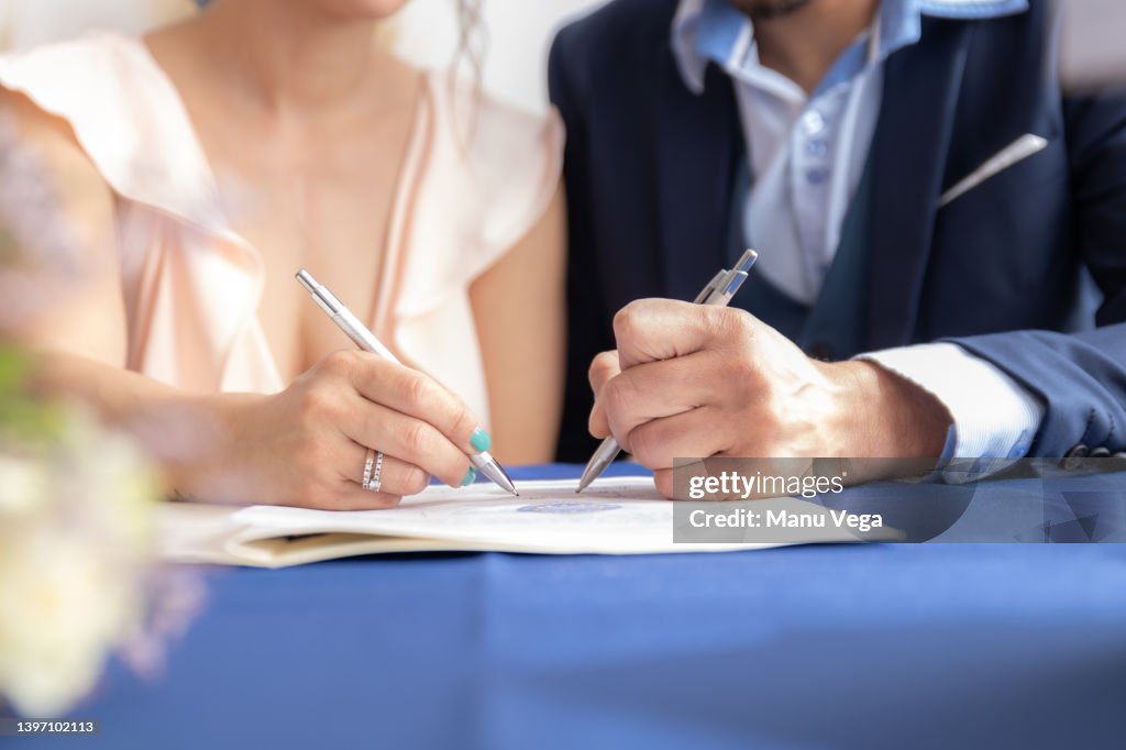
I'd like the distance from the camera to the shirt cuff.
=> approx. 27.3 in
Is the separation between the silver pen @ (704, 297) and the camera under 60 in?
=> yep
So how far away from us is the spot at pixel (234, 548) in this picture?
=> approx. 22.0 in
